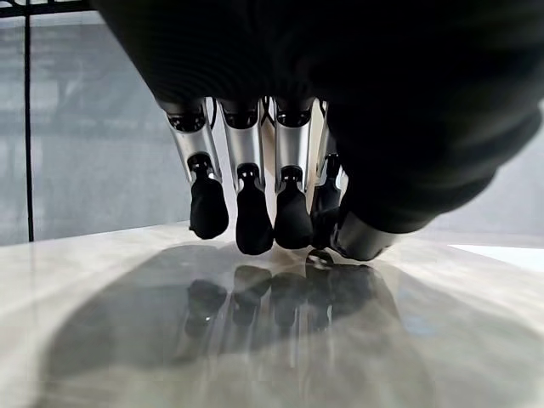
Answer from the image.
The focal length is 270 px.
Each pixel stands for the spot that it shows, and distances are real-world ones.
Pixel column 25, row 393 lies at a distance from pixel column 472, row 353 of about 3.5 inches.
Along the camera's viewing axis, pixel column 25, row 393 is 1.7 inches out.
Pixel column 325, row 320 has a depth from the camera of 2.9 inches.
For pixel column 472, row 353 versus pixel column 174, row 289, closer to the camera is pixel column 472, row 353.
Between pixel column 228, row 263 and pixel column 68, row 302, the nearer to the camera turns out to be pixel column 68, row 302.
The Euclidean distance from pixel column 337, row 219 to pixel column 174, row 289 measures 2.2 inches.
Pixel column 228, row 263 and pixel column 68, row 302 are 2.0 inches apart.
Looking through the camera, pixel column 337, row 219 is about 3.4 inches away.
